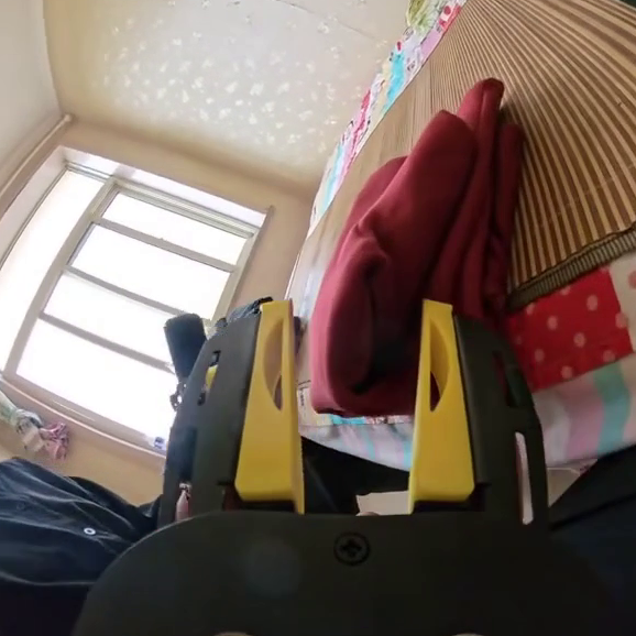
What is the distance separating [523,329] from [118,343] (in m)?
2.906

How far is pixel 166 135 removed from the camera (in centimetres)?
250.5

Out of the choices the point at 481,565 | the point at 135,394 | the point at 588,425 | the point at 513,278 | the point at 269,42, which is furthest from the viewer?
the point at 135,394

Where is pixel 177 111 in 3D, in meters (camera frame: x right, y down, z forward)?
(-1.289, -1.806, 2.228)

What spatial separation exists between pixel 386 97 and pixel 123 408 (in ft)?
9.217

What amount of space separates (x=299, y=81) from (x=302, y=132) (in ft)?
1.437

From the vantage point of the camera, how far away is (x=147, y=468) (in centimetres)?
201.4

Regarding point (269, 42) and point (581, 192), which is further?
point (269, 42)

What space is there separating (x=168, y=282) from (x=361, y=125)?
2.107 metres

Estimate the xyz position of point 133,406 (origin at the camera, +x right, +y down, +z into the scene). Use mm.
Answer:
(-1553, 732, 2272)

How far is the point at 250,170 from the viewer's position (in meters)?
2.724

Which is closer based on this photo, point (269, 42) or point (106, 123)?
point (269, 42)

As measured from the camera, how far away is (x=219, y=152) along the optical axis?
8.520 ft

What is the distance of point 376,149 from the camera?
3.056 ft

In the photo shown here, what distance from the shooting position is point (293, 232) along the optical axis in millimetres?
2720

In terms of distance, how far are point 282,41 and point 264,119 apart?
0.690 m

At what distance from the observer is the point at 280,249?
2.661 meters

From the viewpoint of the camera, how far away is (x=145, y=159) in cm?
254.6

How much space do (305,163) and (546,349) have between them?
2.672 m

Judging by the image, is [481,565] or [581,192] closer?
[481,565]

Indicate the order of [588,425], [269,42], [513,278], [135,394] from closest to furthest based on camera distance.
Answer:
1. [588,425]
2. [513,278]
3. [269,42]
4. [135,394]

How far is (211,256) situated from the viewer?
2764mm

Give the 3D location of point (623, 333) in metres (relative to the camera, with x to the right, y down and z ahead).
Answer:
(0.183, 0.011, 0.126)
